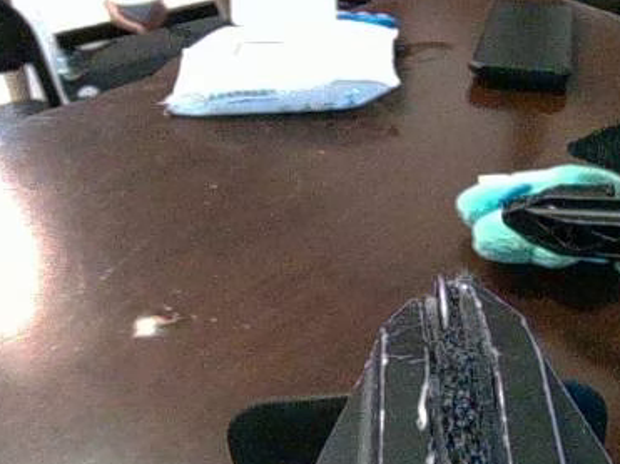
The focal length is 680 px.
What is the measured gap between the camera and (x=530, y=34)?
1.757 ft

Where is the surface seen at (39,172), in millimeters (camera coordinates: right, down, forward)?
(-175, -39, 459)

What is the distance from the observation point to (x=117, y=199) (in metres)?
0.43

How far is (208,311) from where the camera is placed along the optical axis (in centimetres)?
34.4

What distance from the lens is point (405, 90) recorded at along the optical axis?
20.01 inches

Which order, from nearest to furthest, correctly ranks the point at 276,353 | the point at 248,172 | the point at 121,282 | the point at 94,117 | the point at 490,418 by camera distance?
the point at 490,418 < the point at 276,353 < the point at 121,282 < the point at 248,172 < the point at 94,117

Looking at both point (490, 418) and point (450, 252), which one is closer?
point (490, 418)

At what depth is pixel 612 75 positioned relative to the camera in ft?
1.64

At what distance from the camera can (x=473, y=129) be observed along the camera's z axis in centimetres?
45.8

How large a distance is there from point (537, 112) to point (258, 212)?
8.45 inches

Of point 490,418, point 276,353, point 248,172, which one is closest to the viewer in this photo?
point 490,418

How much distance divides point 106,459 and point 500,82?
0.37 m

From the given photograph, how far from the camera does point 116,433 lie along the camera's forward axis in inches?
11.45

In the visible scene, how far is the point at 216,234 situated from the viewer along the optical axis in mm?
391

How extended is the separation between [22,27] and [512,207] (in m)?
0.74

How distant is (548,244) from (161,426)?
0.597 ft

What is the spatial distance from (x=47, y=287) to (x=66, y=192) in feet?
0.30

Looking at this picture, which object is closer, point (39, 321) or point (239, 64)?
point (39, 321)

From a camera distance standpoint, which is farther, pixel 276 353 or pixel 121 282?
pixel 121 282

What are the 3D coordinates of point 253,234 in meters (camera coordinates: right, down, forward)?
(-0.031, 0.002, 0.388)

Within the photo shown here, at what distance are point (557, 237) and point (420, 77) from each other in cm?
27.7

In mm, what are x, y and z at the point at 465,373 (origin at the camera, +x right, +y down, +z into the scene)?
(17, 16, 73)

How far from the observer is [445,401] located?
0.07 metres
